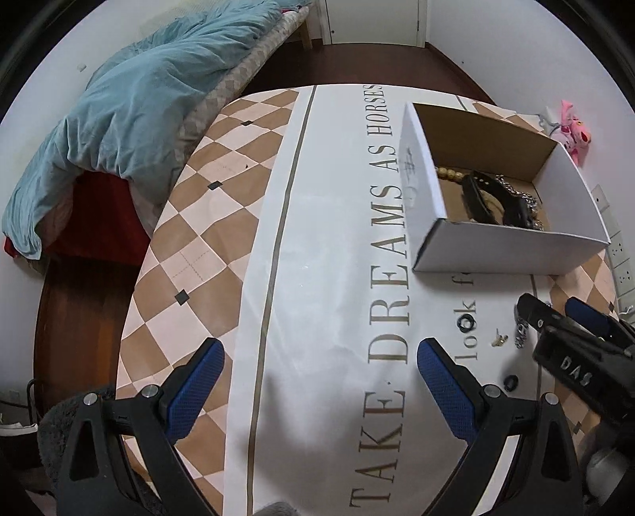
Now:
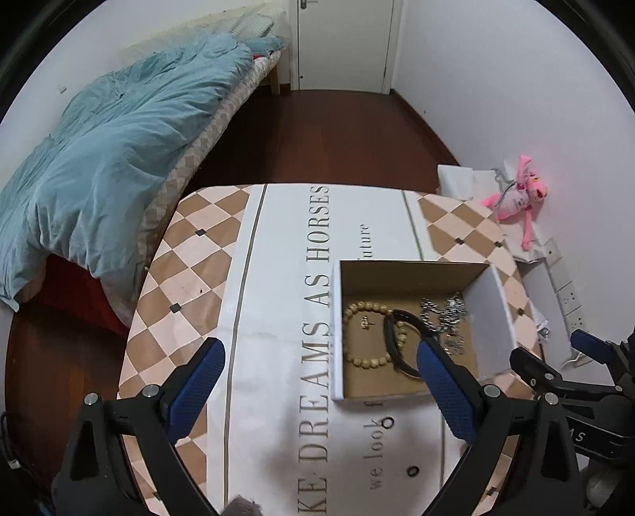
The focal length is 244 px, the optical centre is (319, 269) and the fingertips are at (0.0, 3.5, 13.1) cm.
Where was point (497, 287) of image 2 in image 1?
[570, 161]
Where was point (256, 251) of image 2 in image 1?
[311, 128]
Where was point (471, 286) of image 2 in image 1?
[543, 170]
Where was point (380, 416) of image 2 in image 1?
[472, 298]
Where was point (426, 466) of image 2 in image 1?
[523, 374]
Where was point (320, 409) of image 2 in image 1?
[397, 283]
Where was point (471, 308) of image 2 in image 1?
[545, 193]
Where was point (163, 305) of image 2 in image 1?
[200, 187]
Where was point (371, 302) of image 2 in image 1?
[445, 168]
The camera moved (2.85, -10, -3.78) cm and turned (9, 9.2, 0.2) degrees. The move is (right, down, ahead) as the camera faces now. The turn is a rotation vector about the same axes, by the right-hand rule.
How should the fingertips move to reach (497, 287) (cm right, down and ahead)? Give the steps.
In image 1: (570, 161)
Lens distortion: too large to triangulate
Depth by eye ≈ 20.7 cm
Right of the camera ≈ 18.8 cm
Down from the camera ≈ 1.8 cm
Offset = (right, down, depth) − fingertips = (18.8, 1.8, 20.7) − (0.0, 3.5, 13.1) = (18.8, -1.7, 7.6) cm
Is that point where the fingertips would close? no
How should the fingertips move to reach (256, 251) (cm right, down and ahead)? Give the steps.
In image 1: (311, 128)
Lens distortion: too large to triangulate
Depth by eye ≈ 30.8 cm
Right of the camera = (x − centre x) × depth ÷ focal length = (256 − 319) × 30.8 ÷ 244 = -8.0 cm
Down from the camera = (y − centre y) × depth ÷ focal length = (251 − 269) × 30.8 ÷ 244 = -2.3 cm
Offset = (right, down, depth) − fingertips = (-8.0, -2.3, 30.8) − (0.0, 3.5, 13.1) = (-8.0, -5.8, 17.7) cm
Is that point where the fingertips would close? no
